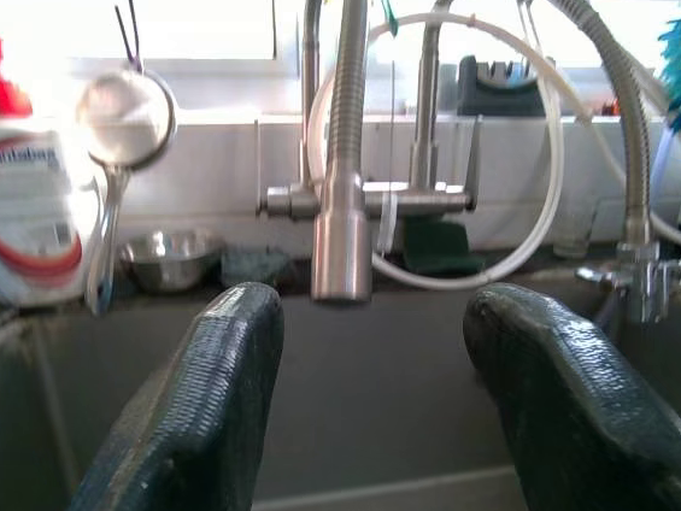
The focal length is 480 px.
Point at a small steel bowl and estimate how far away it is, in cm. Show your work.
Position in the image: (165, 260)
Endpoints: (123, 263), (218, 260)
Size in pixels = √((218 − 123)² + (263 − 260)²) = 95 px
Actual size ≈ 7.4 cm
Distance = focal length × actual size ÷ size in pixels = 480 × 7.4 ÷ 95 = 37.4 cm
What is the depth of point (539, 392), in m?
0.073
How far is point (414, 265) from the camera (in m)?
0.426
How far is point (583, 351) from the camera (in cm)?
6.7
